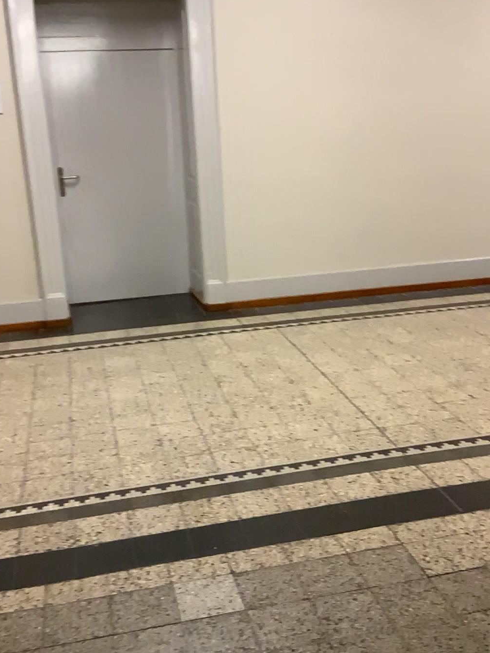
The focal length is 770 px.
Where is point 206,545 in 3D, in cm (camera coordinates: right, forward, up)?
(-14, 277, -78)

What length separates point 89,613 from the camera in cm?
242

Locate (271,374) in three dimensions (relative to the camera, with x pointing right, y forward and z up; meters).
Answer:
(0.15, 4.48, -0.28)

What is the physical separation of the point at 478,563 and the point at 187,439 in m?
1.52

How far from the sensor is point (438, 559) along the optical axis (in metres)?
2.61

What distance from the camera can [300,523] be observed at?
9.47 feet

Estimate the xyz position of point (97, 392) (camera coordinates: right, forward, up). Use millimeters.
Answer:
(-827, 4341, -370)

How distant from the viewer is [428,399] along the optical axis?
4.00 meters

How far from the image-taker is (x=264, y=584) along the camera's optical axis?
252 cm

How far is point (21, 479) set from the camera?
3340 mm

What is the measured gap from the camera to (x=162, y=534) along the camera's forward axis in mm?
2856

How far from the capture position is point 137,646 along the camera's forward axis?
2.25m

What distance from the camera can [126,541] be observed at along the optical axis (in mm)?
2820
